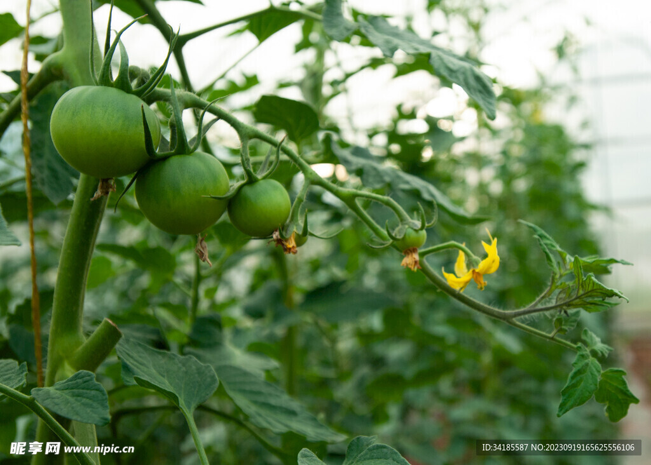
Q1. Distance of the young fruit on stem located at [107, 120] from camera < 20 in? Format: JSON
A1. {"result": true}

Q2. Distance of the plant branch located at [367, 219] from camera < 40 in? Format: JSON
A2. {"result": true}

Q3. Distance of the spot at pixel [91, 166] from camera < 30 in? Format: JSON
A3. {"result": true}

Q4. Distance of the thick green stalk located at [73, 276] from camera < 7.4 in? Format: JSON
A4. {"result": false}

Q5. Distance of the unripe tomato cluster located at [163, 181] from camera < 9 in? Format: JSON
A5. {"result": false}

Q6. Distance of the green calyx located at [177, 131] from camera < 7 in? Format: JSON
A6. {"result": false}

